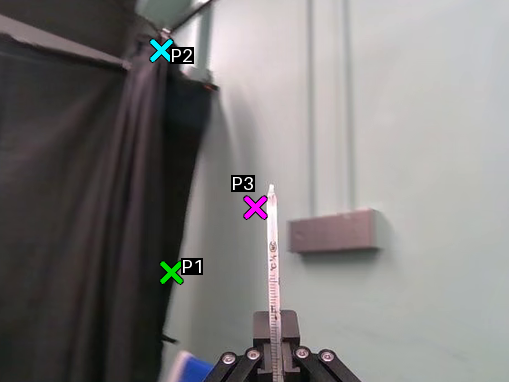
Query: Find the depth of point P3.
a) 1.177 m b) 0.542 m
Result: a
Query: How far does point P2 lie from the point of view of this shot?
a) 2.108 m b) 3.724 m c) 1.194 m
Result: c
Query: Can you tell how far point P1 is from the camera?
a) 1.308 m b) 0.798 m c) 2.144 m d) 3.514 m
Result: a
